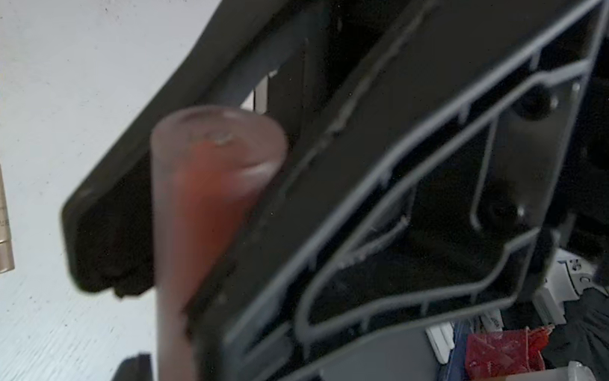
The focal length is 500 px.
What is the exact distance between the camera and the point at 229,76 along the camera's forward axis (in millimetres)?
91

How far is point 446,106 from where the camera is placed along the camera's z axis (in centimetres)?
7.8

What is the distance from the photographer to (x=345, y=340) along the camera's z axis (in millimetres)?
88

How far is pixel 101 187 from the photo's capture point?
0.082 meters

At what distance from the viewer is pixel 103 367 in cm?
36.6

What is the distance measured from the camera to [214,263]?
7.1 cm

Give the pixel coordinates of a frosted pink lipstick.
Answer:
(210, 214)

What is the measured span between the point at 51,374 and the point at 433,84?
0.338 m

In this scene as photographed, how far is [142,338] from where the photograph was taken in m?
0.398

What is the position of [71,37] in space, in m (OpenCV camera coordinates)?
(-0.194, -0.117, 0.383)

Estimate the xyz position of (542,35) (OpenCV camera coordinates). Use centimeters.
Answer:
(3.7, -2.3, 8.2)

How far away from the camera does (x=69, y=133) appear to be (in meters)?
0.369
